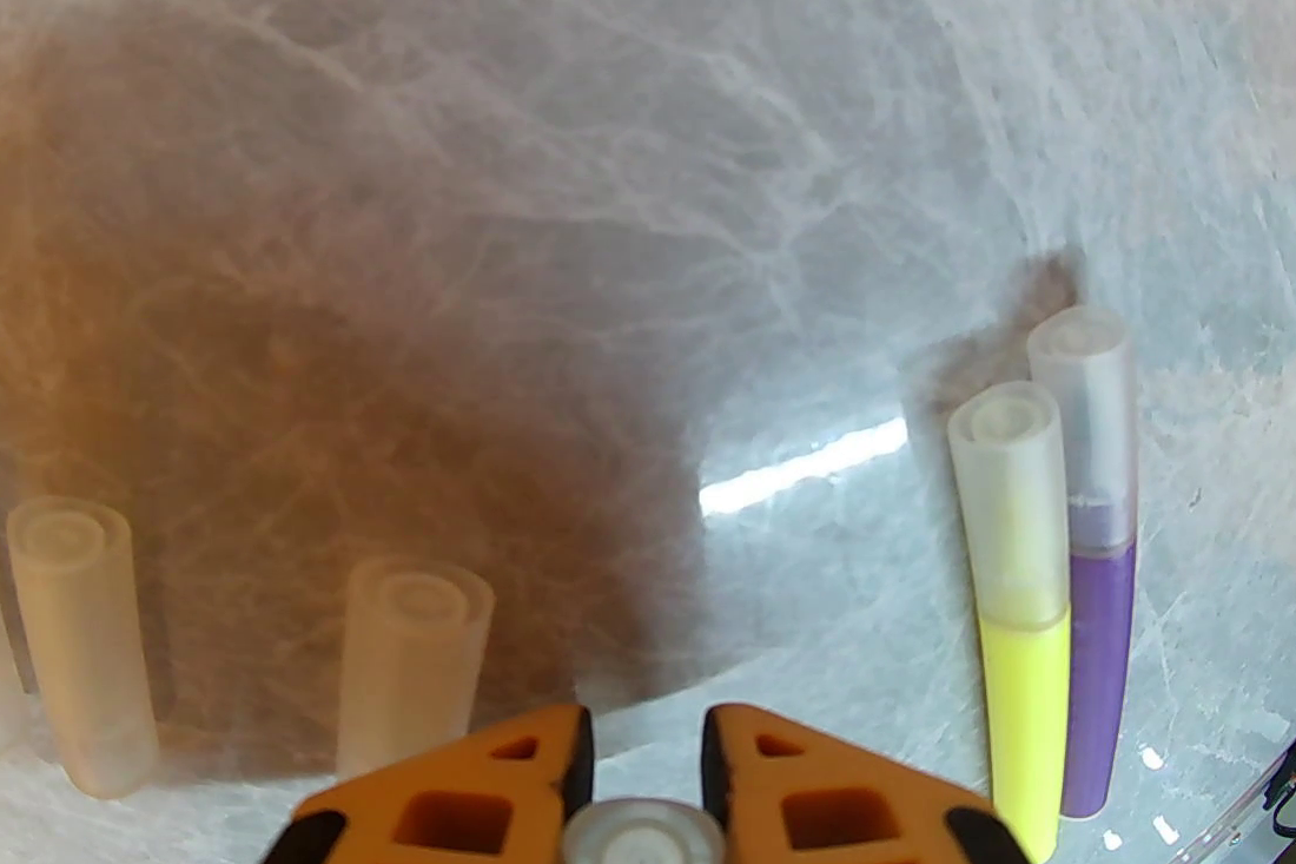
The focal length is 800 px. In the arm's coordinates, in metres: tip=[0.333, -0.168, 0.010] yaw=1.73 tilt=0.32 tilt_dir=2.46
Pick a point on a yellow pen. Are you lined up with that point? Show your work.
Yellow pen: at (1018, 675)
Going straight down, the gripper lands at: (579, 682)
Offset right in the image ≈ 0.068 m
Offset up in the image ≈ -0.012 m
Image right, in the arm's axes = (cos(yaw), sin(yaw)) = (cos(1.73), sin(1.73)) = (-0.159, 0.987)
Image up, in the arm's axes = (-sin(yaw), cos(yaw)) = (-0.987, -0.159)
Move = offset right × image right + offset up × image up = 0.068 × (-0.159, 0.987) + (-0.012) × (-0.987, -0.159) = (0.001, 0.069) m
Target = tip + move = (0.333, -0.168) + (0.001, 0.069) = (0.334, -0.099) m
Distance to move = √(0.001² + 0.069²) = 0.069 m
Lined up (within 0.02 m)? 0.069 ≥ 0.02, so no
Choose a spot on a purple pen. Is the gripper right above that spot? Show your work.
Purple pen: at (1096, 640)
Going straight down, the gripper lands at: (579, 682)
Offset right in the image ≈ 0.085 m
Offset up in the image ≈ -0.009 m (measured parallel to the ground, though from here the point appears above the landing spot)
Image right, in the arm's axes = (cos(yaw), sin(yaw)) = (cos(1.73), sin(1.73)) = (-0.159, 0.987)
Image up, in the arm's axes = (-sin(yaw), cos(yaw)) = (-0.987, -0.159)
Move = offset right × image right + offset up × image up = 0.085 × (-0.159, 0.987) + (-0.009) × (-0.987, -0.159) = (-0.005, 0.085) m
Target = tip + move = (0.333, -0.168) + (-0.005, 0.085) = (0.328, -0.083) m
Distance to move = √((-0.005)² + 0.085²) = 0.085 m
Lined up (within 0.02 m)? 0.085 ≥ 0.02, so no
